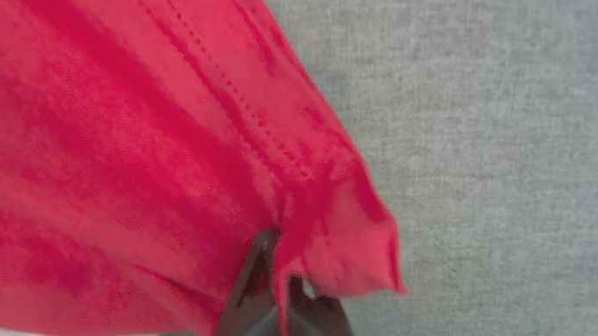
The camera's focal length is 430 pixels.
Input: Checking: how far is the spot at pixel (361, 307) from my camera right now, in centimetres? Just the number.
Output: 12.0
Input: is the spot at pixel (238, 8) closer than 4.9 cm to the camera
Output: No.
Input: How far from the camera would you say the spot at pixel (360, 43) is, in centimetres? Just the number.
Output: 10.6
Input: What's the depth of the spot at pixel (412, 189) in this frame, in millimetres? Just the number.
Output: 114
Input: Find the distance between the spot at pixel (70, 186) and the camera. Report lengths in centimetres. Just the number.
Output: 10.3
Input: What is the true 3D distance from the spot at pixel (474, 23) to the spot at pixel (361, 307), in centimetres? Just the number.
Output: 7.9
